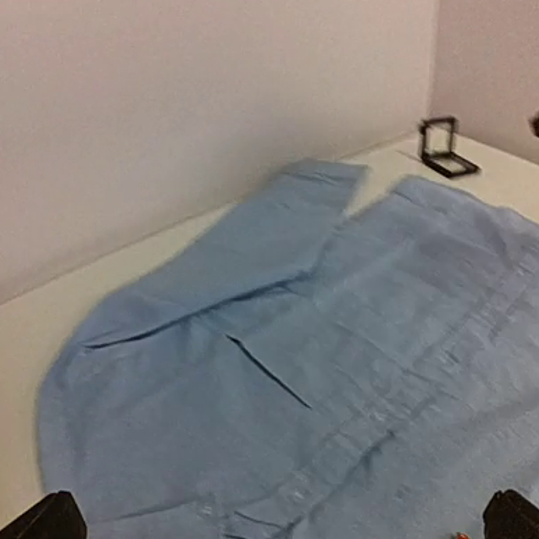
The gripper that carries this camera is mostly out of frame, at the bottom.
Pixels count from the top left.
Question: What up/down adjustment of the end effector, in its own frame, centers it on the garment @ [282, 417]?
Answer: down: 15.2 cm

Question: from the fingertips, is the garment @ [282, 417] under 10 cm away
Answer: no

